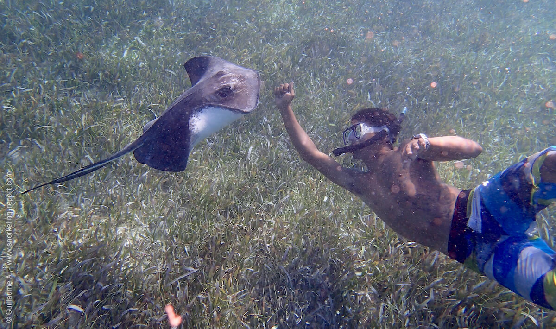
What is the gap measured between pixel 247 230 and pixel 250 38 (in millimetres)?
5374

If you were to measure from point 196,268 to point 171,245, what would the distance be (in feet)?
1.51

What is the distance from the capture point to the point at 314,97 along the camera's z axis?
547cm

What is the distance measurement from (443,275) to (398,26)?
9168 mm

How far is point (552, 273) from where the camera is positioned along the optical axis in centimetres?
204

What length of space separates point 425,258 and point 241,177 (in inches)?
107

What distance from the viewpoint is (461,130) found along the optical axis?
555 centimetres

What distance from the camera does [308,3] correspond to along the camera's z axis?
28.7 feet

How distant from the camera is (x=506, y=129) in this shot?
19.8 ft

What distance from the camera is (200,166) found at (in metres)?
4.01

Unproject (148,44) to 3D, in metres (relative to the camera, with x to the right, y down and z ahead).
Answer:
(-3.12, -2.89, 6.04)

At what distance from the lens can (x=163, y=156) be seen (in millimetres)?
3160

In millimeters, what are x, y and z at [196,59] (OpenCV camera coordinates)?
(-1469, -1885, 4520)

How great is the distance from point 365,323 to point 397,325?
1.04 ft

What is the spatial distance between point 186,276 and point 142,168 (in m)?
1.90

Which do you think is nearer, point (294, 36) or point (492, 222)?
point (492, 222)

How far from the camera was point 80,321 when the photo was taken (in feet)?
7.59

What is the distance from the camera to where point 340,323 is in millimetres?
2809

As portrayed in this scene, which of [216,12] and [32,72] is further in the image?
[216,12]

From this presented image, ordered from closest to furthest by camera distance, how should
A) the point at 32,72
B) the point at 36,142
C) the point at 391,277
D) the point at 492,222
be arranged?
1. the point at 492,222
2. the point at 391,277
3. the point at 36,142
4. the point at 32,72

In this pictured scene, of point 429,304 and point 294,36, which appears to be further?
point 294,36

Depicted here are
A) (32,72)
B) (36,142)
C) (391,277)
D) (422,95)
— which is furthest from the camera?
(422,95)

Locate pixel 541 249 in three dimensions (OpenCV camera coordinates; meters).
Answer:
(2.39, 0.78, 2.29)
